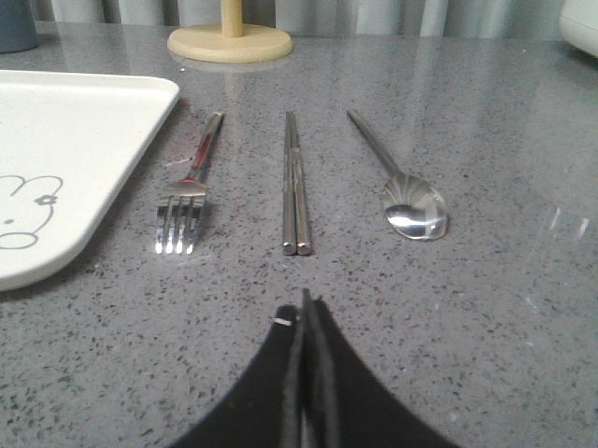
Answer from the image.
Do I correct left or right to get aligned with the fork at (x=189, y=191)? left
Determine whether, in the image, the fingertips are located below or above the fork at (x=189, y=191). below
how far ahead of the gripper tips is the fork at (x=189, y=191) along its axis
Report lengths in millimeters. 139 mm
